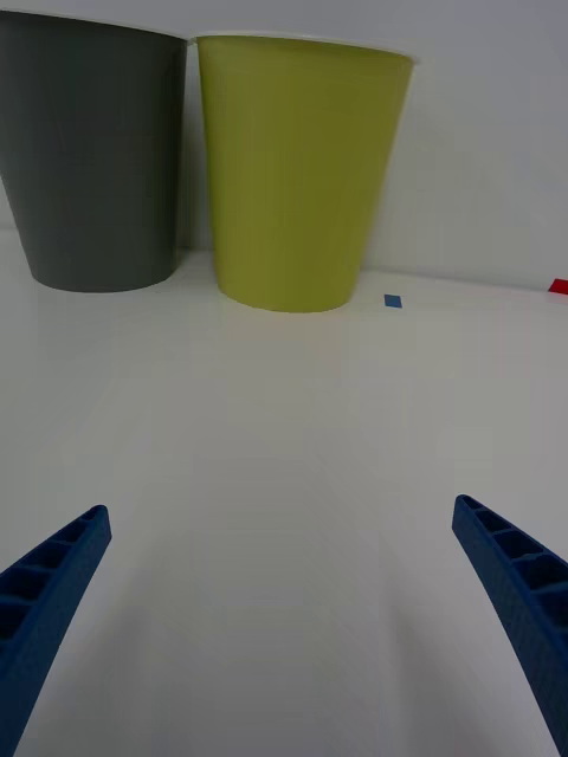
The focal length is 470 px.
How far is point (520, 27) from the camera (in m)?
0.47
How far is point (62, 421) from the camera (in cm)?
29.6
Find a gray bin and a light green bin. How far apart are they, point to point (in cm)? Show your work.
Gray bin: at (94, 155), depth ≈ 40.2 cm
Light green bin: at (297, 172), depth ≈ 39.8 cm
Gap in the image plane ≈ 17.8 cm
Depth gap = 40.2 - 39.8 = 0.4 cm
Distance = √(gap in the image plane² + depth gap²) = √(17.8² + 0.4²) = 17.8 cm
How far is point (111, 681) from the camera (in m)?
0.17
